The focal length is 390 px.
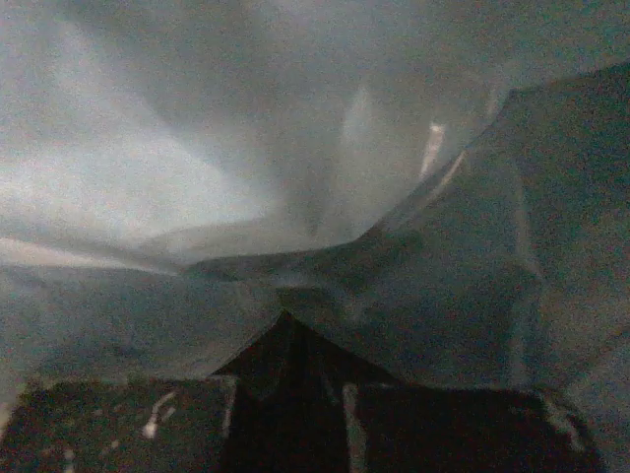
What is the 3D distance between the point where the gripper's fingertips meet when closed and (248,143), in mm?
59

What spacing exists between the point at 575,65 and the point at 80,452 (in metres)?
0.16

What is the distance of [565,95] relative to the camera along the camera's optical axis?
0.13 metres

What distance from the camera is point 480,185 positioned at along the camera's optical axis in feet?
0.45

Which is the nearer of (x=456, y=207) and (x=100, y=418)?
(x=100, y=418)

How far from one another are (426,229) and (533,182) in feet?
0.14

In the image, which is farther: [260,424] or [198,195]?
[198,195]

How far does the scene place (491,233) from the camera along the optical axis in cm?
14.0

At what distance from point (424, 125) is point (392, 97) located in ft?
0.05

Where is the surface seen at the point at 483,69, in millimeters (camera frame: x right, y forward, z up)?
(58, 131, 58)

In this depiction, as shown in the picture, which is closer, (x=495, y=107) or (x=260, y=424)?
(x=260, y=424)

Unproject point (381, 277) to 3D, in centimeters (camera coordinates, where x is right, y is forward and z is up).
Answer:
(2.5, 14.4, -1.4)

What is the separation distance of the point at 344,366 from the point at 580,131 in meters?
0.12

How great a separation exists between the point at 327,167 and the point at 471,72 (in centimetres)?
5.9

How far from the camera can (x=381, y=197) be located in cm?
13.9

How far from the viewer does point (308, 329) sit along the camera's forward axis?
0.10 m

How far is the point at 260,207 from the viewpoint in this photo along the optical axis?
0.14 m

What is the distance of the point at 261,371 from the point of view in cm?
7.1

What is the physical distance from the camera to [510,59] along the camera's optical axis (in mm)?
129

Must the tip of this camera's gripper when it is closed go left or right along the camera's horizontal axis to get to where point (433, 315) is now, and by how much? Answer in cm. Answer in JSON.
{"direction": "right", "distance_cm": 4.8}

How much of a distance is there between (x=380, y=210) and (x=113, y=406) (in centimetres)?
11.7

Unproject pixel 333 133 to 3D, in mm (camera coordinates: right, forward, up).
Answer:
(6, 135, 37)

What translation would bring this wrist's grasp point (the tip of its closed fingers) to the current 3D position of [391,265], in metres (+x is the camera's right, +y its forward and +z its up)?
(0.032, -0.006, 0.011)

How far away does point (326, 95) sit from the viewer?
131 millimetres
